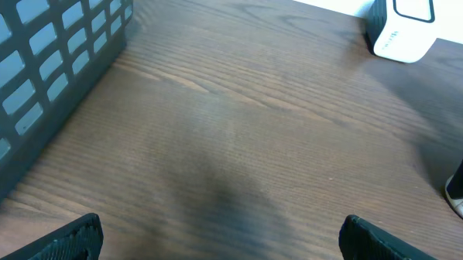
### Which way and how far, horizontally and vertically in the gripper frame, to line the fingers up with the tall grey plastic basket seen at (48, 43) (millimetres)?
You'd move 117 millimetres left and 56 millimetres up.

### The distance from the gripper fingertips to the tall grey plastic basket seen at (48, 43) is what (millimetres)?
I estimate 172 millimetres.

